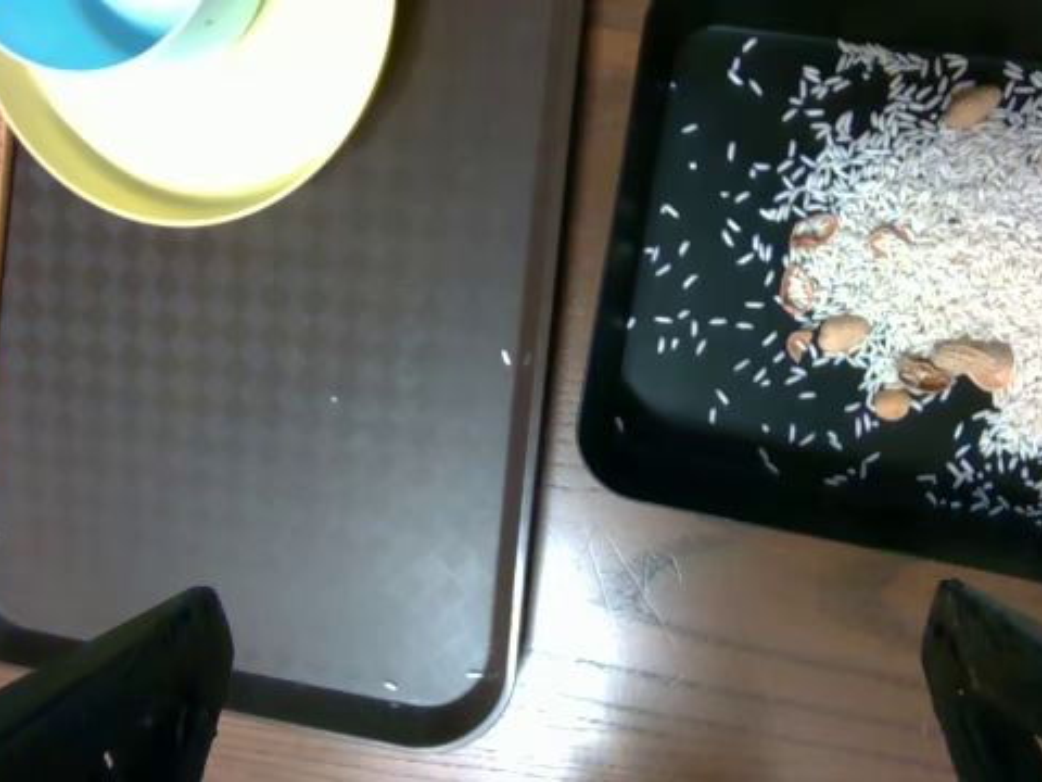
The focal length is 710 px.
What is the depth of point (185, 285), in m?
0.313
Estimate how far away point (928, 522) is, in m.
0.276
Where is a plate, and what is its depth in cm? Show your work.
Pixel: (181, 140)
Edges: (17, 135), (367, 99)
Apparent size = √((367 - 17)² + (135 - 99)²) = 352 px
Real size ≈ 14.9 cm
Depth = focal length · real size / apparent size = 710 · 14.9 / 352 = 30.1 cm
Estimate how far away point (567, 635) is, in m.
0.314
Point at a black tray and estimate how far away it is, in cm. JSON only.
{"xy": [682, 463], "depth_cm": 28.9}
